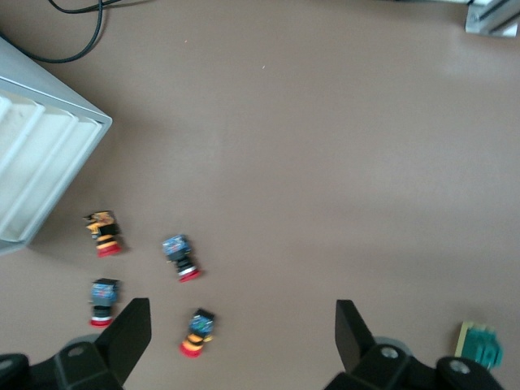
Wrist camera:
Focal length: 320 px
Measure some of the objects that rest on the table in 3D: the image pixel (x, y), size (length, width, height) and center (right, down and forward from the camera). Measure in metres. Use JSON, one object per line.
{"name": "small toy figure", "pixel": [177, 249], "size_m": [0.078, 0.040, 0.031], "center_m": [-0.133, 0.107, 0.536]}
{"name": "small toy figure", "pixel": [103, 227], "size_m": [0.074, 0.039, 0.035], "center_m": [-0.265, 0.066, 0.537]}
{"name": "small toy figure", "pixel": [201, 326], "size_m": [0.076, 0.041, 0.030], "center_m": [-0.106, 0.240, 0.543]}

